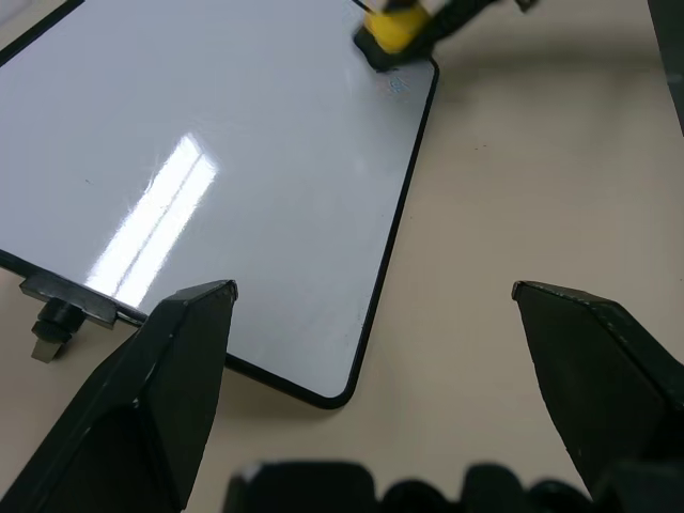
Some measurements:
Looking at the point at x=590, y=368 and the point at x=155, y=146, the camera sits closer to the point at x=590, y=368.
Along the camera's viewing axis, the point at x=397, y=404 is 18.9 centimetres out.
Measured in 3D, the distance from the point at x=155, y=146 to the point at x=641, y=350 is 19.0 centimetres.
